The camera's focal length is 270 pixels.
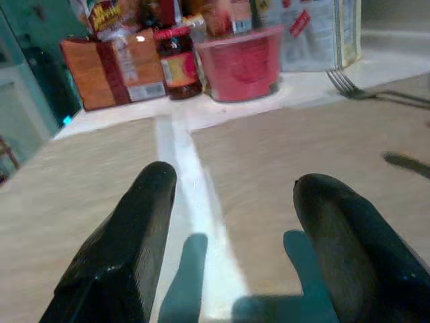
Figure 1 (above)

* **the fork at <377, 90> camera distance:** 0.318 m
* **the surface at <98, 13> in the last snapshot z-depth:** 0.433 m
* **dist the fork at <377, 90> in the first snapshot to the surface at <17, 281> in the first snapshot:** 0.379 m
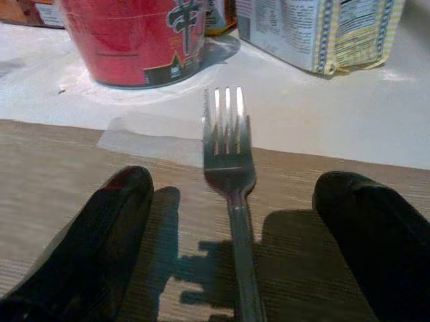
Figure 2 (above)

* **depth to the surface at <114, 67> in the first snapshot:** 0.465 m
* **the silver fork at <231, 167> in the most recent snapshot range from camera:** 0.135 m
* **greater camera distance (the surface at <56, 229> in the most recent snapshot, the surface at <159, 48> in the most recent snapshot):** The surface at <159, 48> in the most recent snapshot
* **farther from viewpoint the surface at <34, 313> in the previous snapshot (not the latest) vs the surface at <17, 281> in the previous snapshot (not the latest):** The surface at <17, 281> in the previous snapshot (not the latest)
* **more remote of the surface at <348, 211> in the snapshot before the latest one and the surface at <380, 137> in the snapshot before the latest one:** The surface at <380, 137> in the snapshot before the latest one
